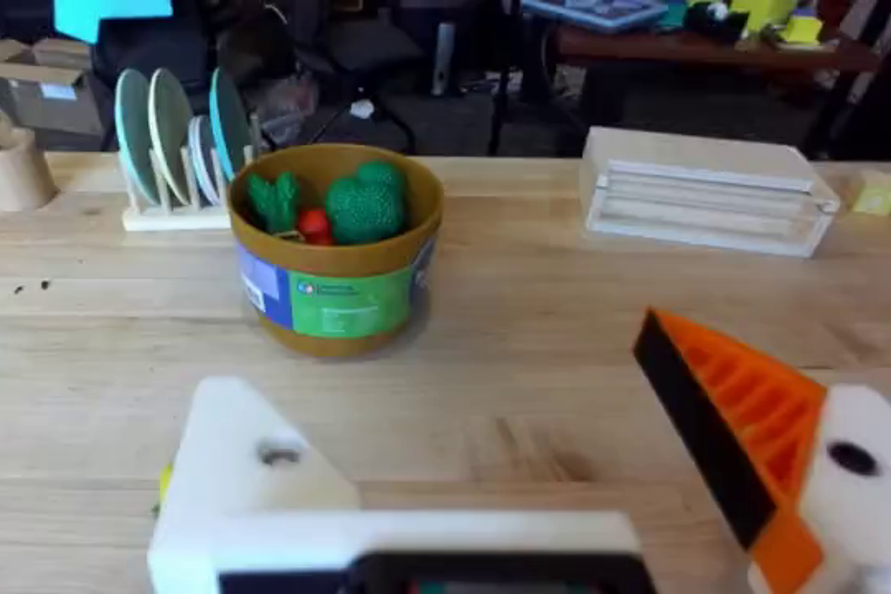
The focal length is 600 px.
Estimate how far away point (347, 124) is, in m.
2.88
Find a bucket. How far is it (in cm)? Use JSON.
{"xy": [334, 294], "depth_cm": 35.7}
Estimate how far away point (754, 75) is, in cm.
339.9
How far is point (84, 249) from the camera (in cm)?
50.4
